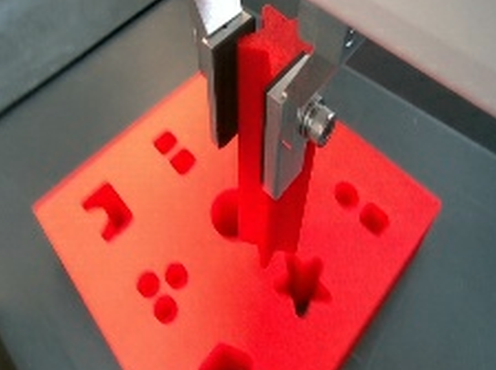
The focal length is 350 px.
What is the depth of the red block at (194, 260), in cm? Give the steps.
Real size ≈ 23.5 cm
Opposite edges: (71, 177), (343, 361)
Apparent size = √((343 − 71)² + (361 − 177)²) = 328 px
Distance = focal length × real size ÷ apparent size = 350 × 23.5 ÷ 328 = 25.1 cm
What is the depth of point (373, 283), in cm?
23.1
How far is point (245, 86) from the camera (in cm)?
14.0
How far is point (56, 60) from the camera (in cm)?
43.1
